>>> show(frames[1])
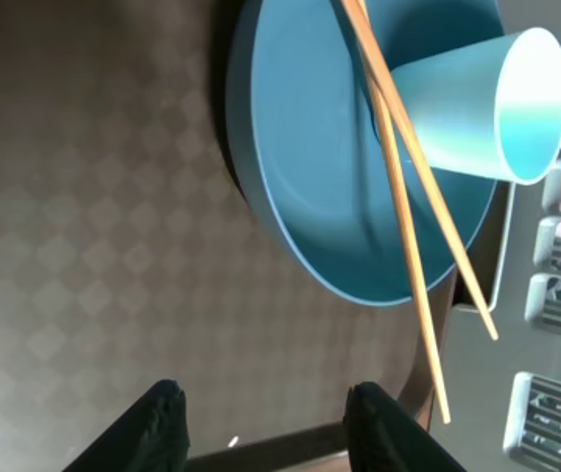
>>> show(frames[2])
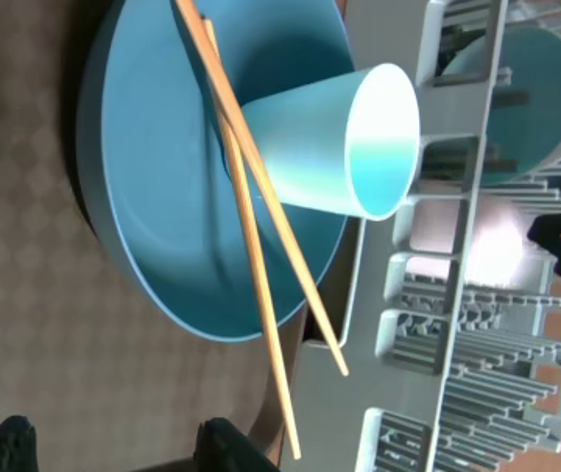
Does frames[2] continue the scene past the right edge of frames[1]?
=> Yes
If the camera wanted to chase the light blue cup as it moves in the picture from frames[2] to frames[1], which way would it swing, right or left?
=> Right
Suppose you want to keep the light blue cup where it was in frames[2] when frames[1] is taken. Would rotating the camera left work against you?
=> Yes
